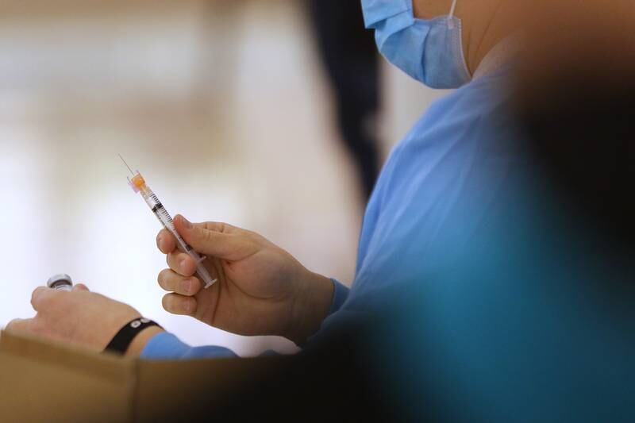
**Question:** Please tell me the depth of the black wristband located at <128, 335> as seen from the camera.
**Answer:** The camera is 62.6 cm from the black wristband located at <128, 335>.

**Question:** 100 cm — is the syringe located at <168, 223> closer than that to the camera? Answer yes or no.
**Answer:** yes

**Question:** Which is farther from the spot the photo was taken from, the spot at <51, 229> or the spot at <626, 216>?
**Answer:** That would be the spot at <51, 229>.

**Question:** Tell me how far into the scene the spot at <477, 236> sits, measured from the camera.
**Answer:** Maybe 57.5 cm.

**Question:** I'd like the distance from the camera to the spot at <409, 348>.
**Answer:** 57.9 cm.

**Question:** How far would I have to move to get from the spot at <477, 236> to the black wristband located at <128, 335> in a straight line?
**Answer:** Looks like 25.4 cm.

**Question:** How far off is the syringe located at <168, 223> from the spot at <409, 348>?
**Answer:** It comes to 24.6 cm.

